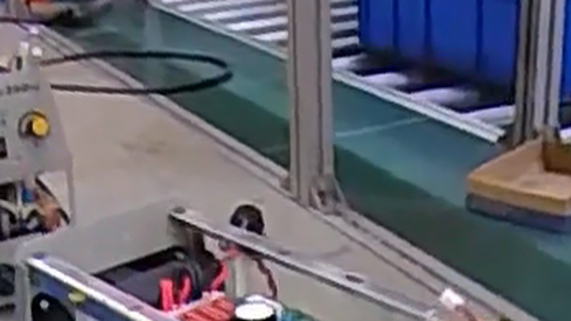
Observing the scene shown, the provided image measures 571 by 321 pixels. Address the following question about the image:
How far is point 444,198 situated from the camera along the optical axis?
132.8 cm

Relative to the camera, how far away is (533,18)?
1.706 meters

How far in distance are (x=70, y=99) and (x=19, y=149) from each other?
2.908ft

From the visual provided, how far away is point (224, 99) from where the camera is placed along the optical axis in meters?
1.894

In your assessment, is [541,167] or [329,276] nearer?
[329,276]

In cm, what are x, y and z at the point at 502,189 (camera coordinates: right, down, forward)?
(25.0, 3.4, 129.4)

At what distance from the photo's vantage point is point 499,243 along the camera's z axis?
1.327 meters

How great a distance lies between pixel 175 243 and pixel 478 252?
0.709 m

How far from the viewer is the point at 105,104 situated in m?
1.957

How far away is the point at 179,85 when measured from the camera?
6.563 ft

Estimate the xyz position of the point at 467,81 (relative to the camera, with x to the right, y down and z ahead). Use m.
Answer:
(0.320, -0.138, 1.975)

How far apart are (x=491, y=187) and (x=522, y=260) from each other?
0.095m

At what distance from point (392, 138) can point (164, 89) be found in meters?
0.497

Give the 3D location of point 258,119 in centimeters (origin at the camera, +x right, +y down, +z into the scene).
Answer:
(-4.5, -6.8, 181.8)

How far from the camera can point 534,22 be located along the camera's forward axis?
170.3 centimetres

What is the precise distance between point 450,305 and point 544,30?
1.230 metres

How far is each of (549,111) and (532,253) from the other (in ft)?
1.909

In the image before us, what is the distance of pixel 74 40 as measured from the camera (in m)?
2.528

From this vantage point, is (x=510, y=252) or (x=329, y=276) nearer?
(x=329, y=276)

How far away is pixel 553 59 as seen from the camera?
5.718 feet
